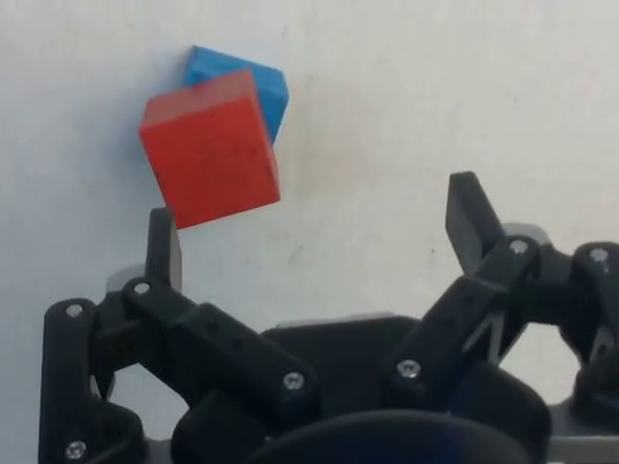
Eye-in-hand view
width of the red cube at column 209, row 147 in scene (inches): 2.0
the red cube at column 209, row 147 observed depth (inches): 12.8
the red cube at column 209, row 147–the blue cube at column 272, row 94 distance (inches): 2.3
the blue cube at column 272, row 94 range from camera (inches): 14.3
